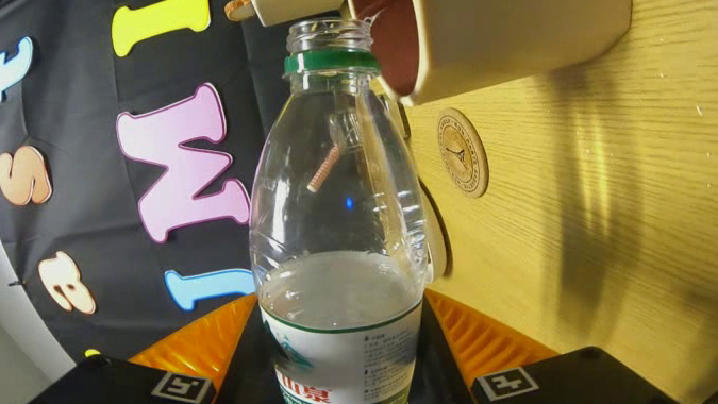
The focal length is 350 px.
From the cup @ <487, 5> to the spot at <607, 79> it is 0.101 m.
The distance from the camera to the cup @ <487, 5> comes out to 0.082 m.
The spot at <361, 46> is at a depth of 0.101 m.
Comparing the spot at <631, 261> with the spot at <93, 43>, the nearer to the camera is the spot at <631, 261>.
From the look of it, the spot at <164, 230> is 0.741 m from the camera.
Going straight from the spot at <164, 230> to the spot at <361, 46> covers 0.802 m.
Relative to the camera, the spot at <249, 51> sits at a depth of 0.694 m.
